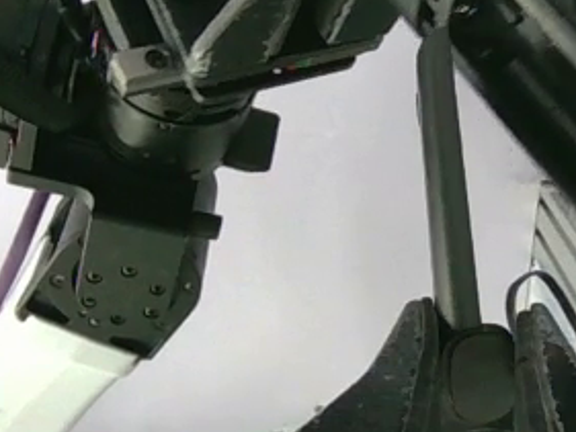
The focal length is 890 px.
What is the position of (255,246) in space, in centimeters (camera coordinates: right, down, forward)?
(-2.4, 2.6, 77.4)

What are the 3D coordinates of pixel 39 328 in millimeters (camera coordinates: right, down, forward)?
(-96, 46, 387)

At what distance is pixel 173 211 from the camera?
353mm

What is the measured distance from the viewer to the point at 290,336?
31.71 inches

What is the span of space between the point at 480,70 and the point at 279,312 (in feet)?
2.110

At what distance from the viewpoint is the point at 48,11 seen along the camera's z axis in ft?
1.019

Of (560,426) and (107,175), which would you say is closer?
(560,426)

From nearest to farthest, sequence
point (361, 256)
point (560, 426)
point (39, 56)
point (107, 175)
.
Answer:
1. point (560, 426)
2. point (39, 56)
3. point (107, 175)
4. point (361, 256)

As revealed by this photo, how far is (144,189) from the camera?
1.139ft

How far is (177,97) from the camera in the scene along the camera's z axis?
29.9 centimetres

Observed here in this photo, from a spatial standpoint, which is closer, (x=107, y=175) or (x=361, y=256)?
(x=107, y=175)

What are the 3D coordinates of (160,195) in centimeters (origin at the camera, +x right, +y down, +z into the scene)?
(-4.5, -0.8, 35.0)

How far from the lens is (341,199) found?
2.481 ft

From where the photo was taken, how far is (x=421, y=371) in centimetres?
10.8

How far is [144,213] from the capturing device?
34.9cm

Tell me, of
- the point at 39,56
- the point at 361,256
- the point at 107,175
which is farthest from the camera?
the point at 361,256

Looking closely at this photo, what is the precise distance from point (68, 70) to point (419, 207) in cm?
47.7

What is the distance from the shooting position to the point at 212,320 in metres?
0.801

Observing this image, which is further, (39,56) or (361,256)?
(361,256)

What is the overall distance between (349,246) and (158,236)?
43.3 centimetres

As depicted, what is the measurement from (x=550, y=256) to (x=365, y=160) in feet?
0.573

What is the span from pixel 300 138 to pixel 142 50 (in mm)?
494

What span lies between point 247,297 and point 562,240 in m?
0.277
